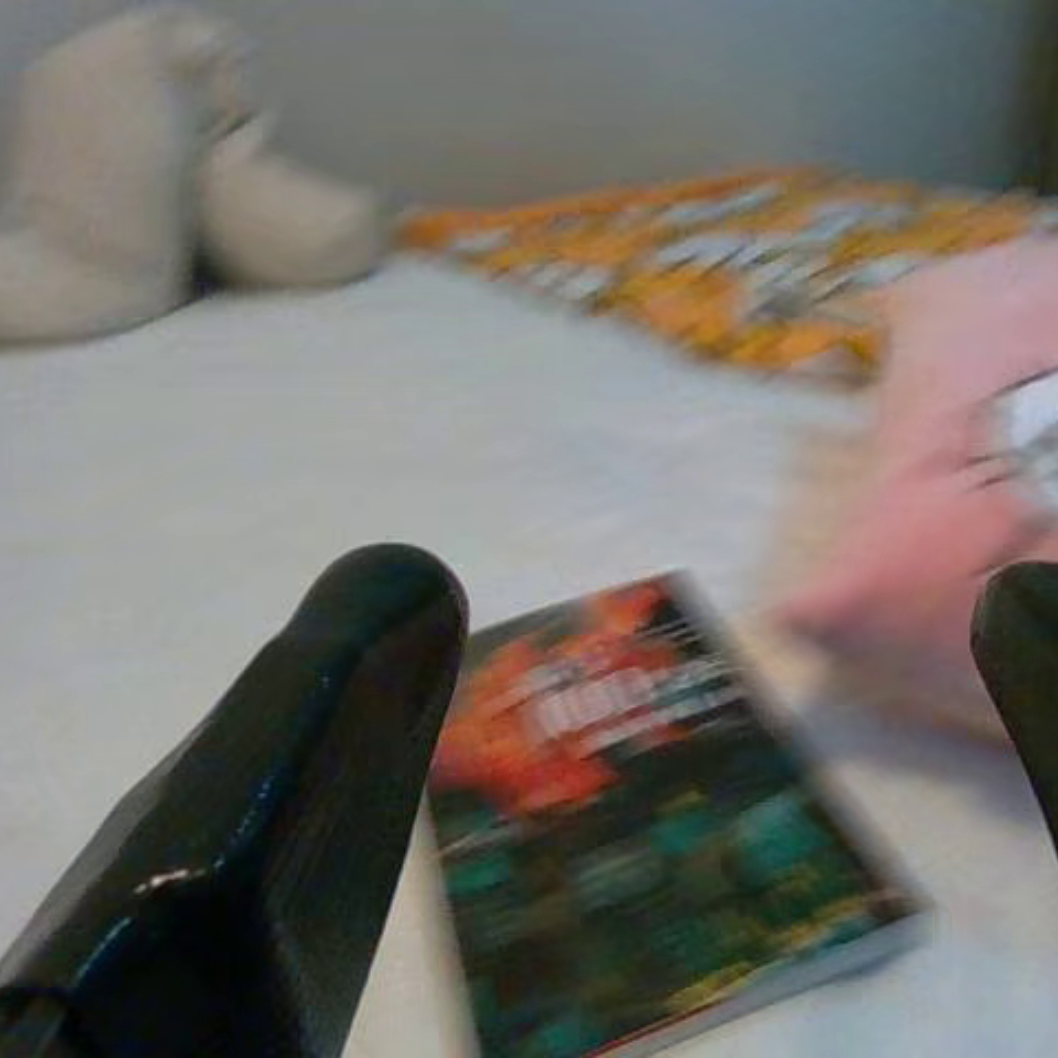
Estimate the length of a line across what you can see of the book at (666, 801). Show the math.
Real size ≈ 12.9 cm
Endpoints: (445, 888), (796, 751)
Size in pixels = √((796 - 445)² + (888 - 751)²) = 377 px
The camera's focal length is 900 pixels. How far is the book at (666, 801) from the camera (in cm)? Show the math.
Depth = focal length × real size / size in pixels = 900 × 12.9 / 377 = 30.8 cm
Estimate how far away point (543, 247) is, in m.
1.135
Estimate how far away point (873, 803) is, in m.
0.323
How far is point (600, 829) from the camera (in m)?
0.303
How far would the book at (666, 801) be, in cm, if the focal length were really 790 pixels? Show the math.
Depth = focal length × real size / size in pixels = 790 × 12.9 / 377 = 27.0 cm
